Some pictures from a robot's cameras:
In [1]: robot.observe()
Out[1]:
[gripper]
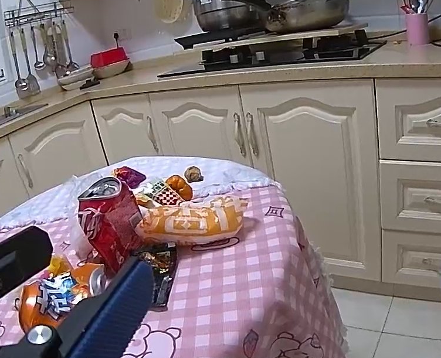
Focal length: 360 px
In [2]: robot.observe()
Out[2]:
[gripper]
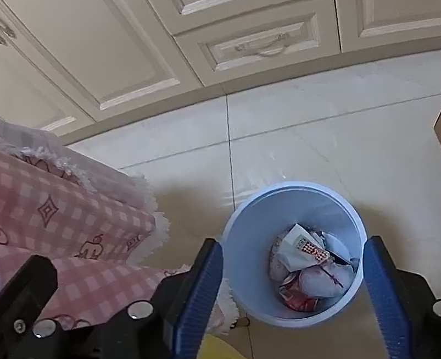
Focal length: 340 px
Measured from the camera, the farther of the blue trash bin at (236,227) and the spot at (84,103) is the spot at (84,103).
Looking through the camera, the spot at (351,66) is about 92.2 cm away.
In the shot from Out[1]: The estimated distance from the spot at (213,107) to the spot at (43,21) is 140.7 cm.
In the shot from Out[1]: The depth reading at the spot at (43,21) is 180.8 cm.
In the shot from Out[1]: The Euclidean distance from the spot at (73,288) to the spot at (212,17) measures 118.5 cm.
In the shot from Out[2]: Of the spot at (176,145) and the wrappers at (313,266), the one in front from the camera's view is the wrappers at (313,266).
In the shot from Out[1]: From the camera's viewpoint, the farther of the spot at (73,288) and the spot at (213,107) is the spot at (213,107).
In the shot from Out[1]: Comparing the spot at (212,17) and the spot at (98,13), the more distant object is the spot at (98,13).
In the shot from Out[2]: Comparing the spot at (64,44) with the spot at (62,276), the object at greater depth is the spot at (64,44).
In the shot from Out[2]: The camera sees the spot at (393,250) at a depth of 71.2 cm.
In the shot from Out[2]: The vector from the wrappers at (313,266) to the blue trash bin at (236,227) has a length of 21.3 cm.
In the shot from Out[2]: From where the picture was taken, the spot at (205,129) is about 103.3 cm away.
